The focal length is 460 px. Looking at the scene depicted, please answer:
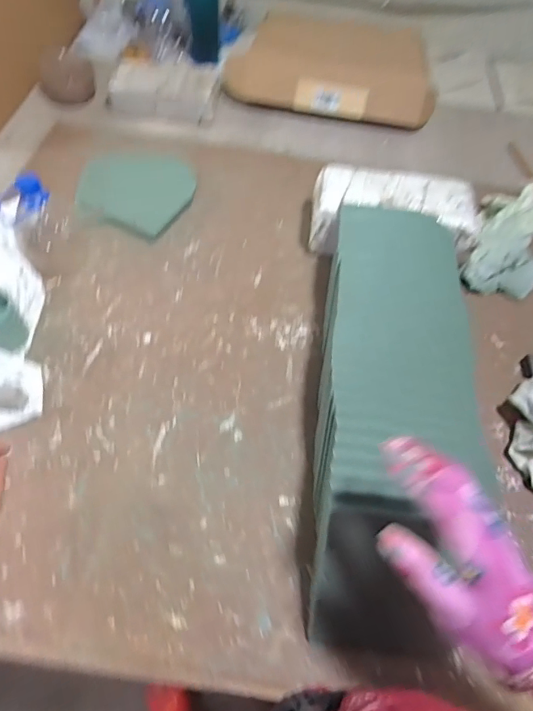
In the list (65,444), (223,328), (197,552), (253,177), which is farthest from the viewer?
(253,177)

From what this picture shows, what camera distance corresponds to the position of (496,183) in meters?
0.88

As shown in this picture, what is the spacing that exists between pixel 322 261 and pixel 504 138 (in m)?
0.57

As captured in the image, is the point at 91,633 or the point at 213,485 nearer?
the point at 91,633

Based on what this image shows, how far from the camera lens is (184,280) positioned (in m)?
0.69

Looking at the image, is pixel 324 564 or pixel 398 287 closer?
pixel 324 564

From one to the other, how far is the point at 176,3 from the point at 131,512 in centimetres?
111.8

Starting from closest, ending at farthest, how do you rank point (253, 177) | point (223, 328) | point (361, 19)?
1. point (223, 328)
2. point (253, 177)
3. point (361, 19)

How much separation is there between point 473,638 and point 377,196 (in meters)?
0.56

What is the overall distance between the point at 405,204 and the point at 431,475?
19.20 inches

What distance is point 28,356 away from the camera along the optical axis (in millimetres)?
598

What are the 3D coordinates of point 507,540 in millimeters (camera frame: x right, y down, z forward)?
(160, 122, 307)

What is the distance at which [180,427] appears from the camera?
567 mm

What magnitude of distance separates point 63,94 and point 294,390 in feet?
2.62

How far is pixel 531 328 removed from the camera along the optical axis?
2.250 ft

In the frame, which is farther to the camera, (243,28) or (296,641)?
(243,28)

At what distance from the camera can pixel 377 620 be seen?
444 millimetres

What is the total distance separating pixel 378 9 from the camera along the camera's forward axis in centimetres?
117.0

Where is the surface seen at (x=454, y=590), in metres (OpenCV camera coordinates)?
(0.117, 0.146, 0.290)

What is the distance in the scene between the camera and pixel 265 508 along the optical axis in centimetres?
52.0

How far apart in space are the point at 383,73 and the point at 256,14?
0.44 m

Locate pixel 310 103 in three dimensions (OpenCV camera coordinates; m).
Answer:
(0.092, -0.526, 0.932)

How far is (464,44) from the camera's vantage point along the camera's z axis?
1186 millimetres
